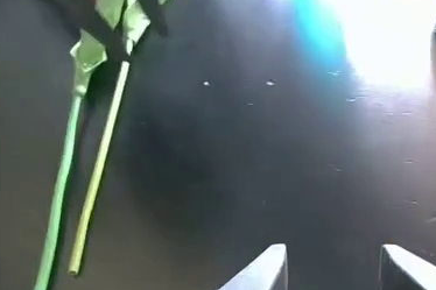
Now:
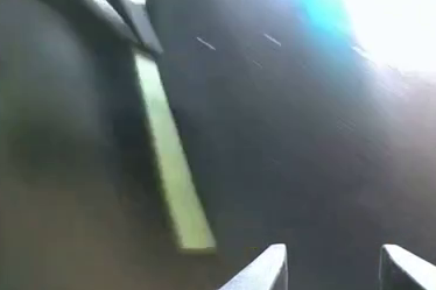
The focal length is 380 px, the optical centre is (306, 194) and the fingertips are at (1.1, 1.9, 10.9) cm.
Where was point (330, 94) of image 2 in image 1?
[320, 134]
